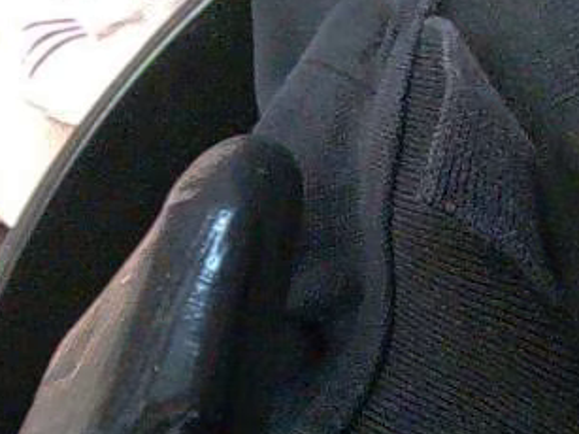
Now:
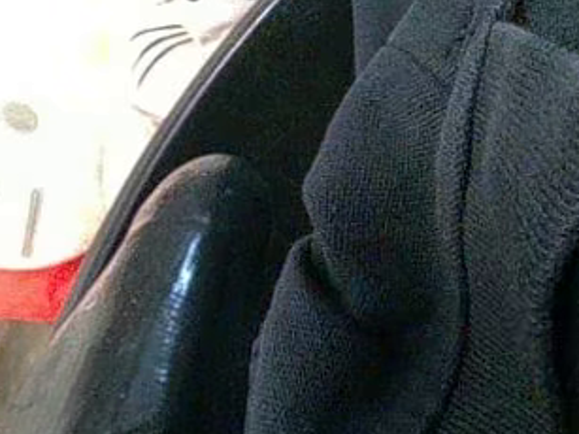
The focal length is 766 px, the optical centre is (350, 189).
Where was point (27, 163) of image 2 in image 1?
out of view
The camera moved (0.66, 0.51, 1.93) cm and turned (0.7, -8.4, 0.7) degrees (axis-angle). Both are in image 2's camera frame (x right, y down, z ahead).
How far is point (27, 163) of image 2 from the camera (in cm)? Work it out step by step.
Same point in image 1: out of view, so can't triangulate
Estimated depth ≈ 69.1 cm
